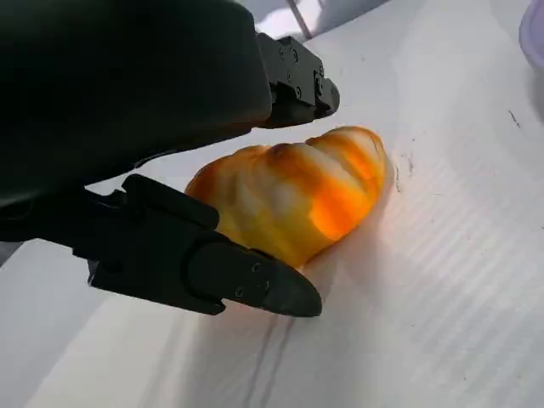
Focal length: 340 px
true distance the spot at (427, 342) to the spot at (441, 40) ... 23.9 cm
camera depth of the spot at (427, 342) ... 10.4 cm
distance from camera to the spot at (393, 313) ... 11.7 cm
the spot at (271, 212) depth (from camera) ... 13.5 cm
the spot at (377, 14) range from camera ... 38.1 cm
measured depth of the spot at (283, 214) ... 13.5 cm
